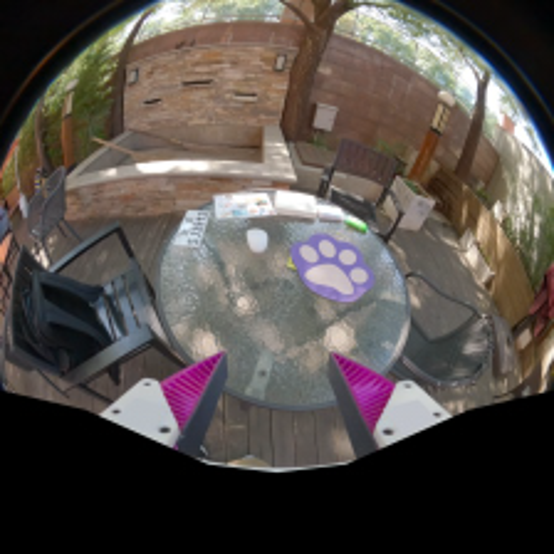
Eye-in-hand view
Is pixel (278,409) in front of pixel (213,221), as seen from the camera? yes
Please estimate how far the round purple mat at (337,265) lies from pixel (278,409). 17.4 inches
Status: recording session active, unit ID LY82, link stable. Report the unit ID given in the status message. LY82
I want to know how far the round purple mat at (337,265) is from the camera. 25.4 inches
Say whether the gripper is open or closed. It is open.
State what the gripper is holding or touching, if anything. The gripper isn't holding or touching anything.
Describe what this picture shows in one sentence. A gripper with magenta-lined fingers faces a round glass patio table holding a purple paw-shaped item, a white cup-like object and some papers, with chairs around it and walls and trees behind.
